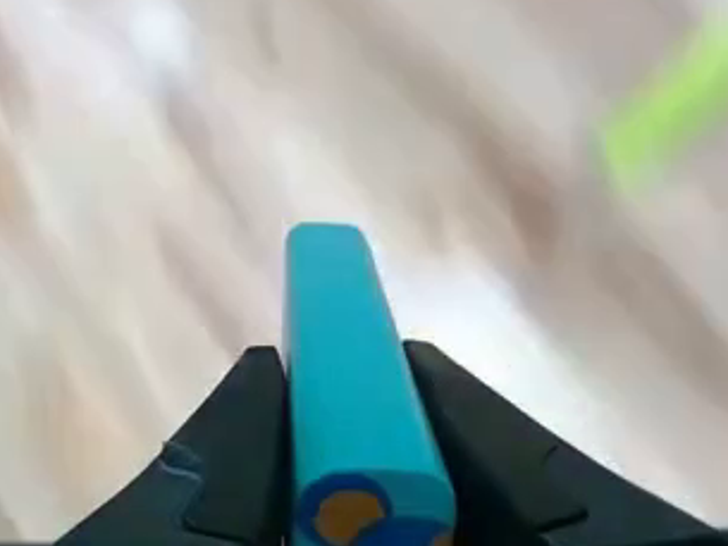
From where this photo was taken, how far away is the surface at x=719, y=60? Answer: 14.4 inches
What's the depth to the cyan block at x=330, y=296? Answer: 4.5 inches
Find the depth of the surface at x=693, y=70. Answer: 14.6 inches
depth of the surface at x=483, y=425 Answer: 3.3 inches
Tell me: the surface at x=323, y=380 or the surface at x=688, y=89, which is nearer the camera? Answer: the surface at x=323, y=380
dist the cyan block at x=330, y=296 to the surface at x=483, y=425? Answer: 1.5 inches
